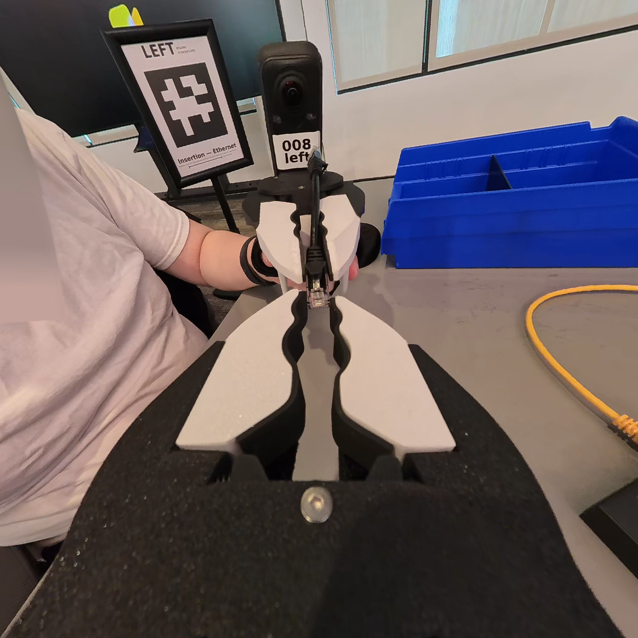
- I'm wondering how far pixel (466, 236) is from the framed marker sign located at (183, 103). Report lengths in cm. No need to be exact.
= 78
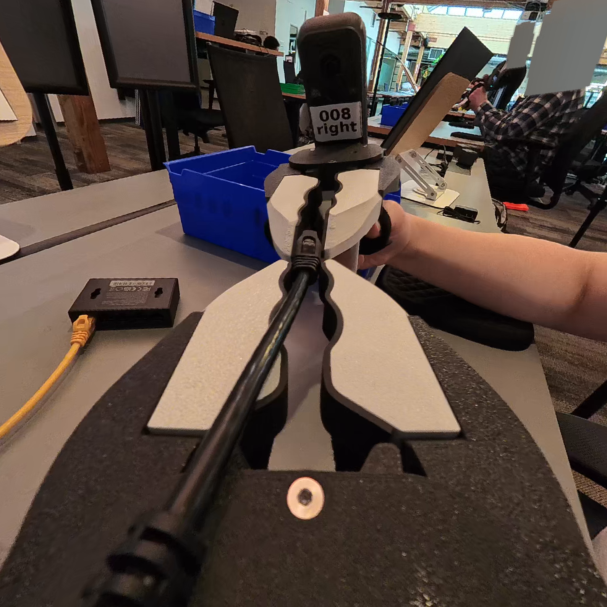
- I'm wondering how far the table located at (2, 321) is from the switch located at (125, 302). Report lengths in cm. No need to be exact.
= 11
